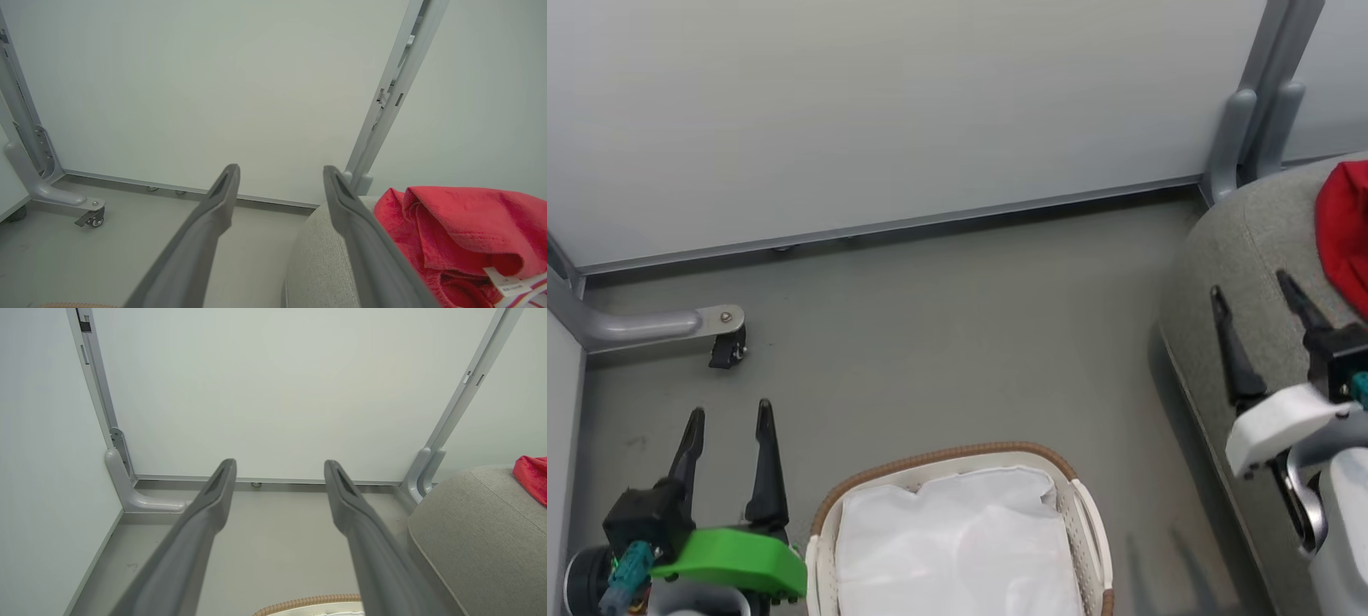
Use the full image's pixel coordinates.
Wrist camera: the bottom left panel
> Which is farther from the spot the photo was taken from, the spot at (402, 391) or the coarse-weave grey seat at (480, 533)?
the spot at (402, 391)
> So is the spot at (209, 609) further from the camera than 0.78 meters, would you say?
no
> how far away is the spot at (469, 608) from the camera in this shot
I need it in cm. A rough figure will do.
42 centimeters
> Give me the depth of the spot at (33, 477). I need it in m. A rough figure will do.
0.29 meters
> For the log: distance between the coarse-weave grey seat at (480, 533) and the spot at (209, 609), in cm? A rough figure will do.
58 centimeters
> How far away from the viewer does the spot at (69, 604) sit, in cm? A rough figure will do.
38 centimeters
